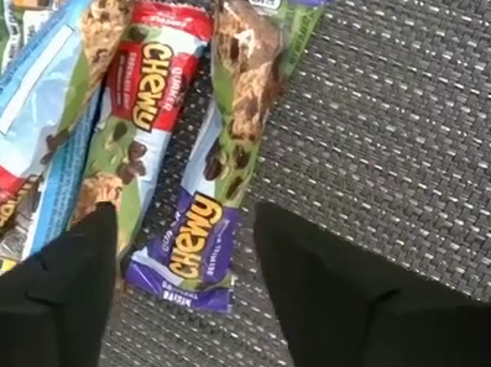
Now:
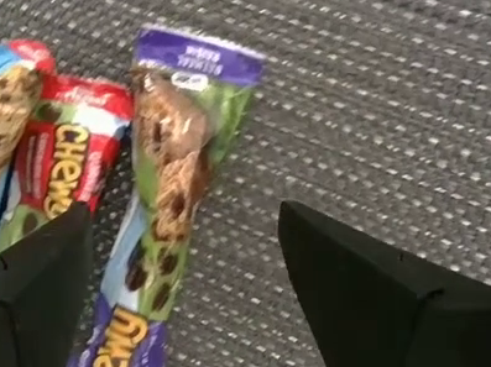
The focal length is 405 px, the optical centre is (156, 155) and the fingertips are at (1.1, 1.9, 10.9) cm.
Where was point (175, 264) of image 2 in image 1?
[247, 161]
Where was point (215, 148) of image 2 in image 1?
[286, 62]
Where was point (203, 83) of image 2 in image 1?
[277, 2]
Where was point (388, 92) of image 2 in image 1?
[463, 7]
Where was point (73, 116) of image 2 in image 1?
[158, 37]
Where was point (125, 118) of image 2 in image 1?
[203, 39]
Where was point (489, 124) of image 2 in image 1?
out of view
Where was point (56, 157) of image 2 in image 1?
[143, 72]
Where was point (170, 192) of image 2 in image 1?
[245, 97]
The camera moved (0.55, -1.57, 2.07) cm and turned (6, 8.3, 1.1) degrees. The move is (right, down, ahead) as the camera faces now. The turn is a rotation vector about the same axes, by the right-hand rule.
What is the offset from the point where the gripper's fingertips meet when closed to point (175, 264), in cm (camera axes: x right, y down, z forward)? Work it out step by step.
Same point in image 1: (247, 161)
Lens distortion: small
Corrected for the turn = (247, 161) rotated by (-6, -8.3, -1.1) degrees = (188, 202)
Disparity in y = 202 - 264 = -62 px
Pixels from centre = 202 - 155 = 47 px
Depth = (focal length × move down - pixels from centre × move ahead) / disparity = (405 × (-1.57) - 47 × 2.07) / (-62) = (-635.85 - 97.29) / (-62) = -733.14 / (-62) = 11.8 cm
Right of the camera = (x - centre x) × depth / focal length = (175 - 156) × 11.8 / 405 = 0.6 cm
Down from the camera = (y - centre y) × depth / focal length = (264 - 155) × 11.8 / 405 = 3.2 cm
Offset = (right, down, depth) - fingertips = (0.6, 3.2, 11.8) - (1.1, 1.9, 10.9) = (-0.5, 1.3, 0.9) cm
Would the fingertips close on that exact spot? maybe
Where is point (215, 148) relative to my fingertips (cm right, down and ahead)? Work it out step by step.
Same point in image 1: (286, 62)
Lens distortion: small
Corrected for the turn = (286, 62) rotated by (-6, -8.3, -1.1) degrees = (221, 106)
Disparity in y = 106 - 148 = -42 px
Pixels from centre = 106 - 155 = -49 px
Depth = (focal length × move down - pixels from centre × move ahead) / disparity = (405 × (-1.57) - (-49) × 2.07) / (-42) = (-635.85 - (-101.43)) / (-42) = -534.42 / (-42) = 12.7 cm
Right of the camera = (x - centre x) × depth / focal length = (215 - 156) × 12.7 / 405 = 1.9 cm
Down from the camera = (y - centre y) × depth / focal length = (148 - 155) × 12.7 / 405 = -0.2 cm
Offset = (right, down, depth) - fingertips = (1.9, -0.2, 12.7) - (1.1, 1.9, 10.9) = (0.8, -2.1, 1.8) cm
Would the fingertips close on that exact spot? no
